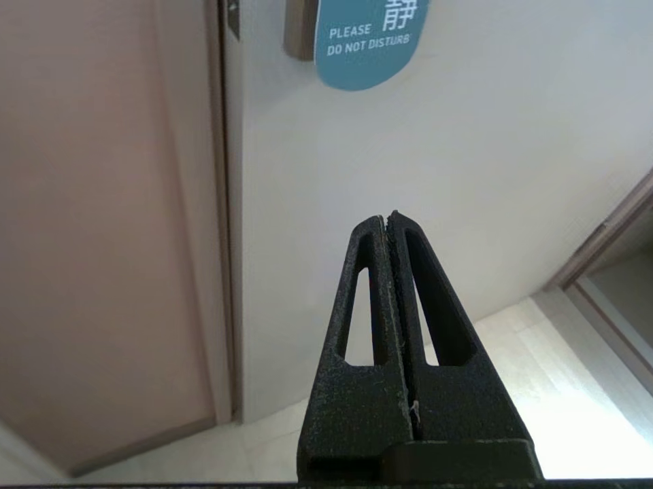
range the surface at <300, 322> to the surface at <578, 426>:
79 centimetres
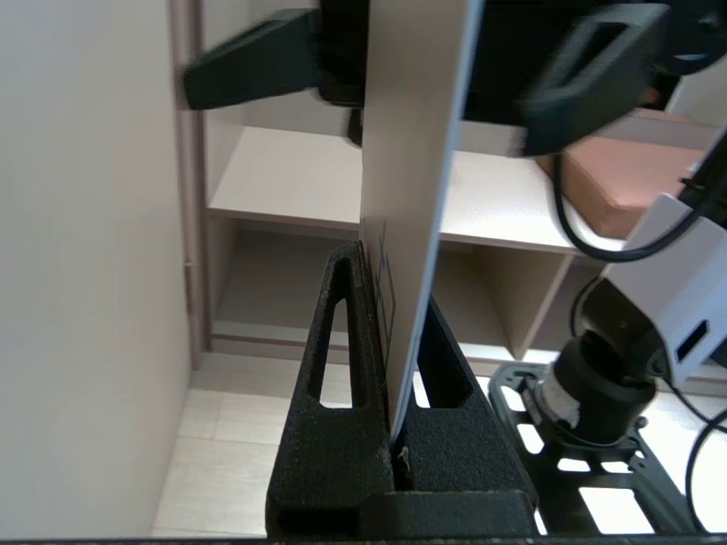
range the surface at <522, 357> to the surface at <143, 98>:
104 centimetres
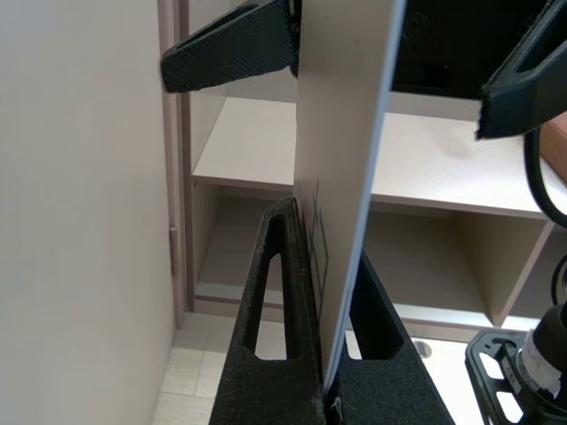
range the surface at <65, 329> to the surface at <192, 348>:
61 centimetres
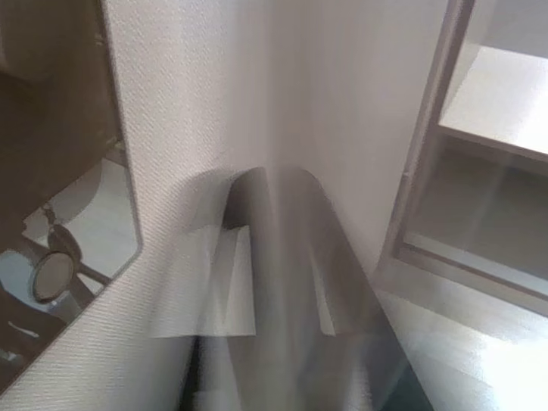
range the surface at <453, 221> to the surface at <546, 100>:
34 centimetres
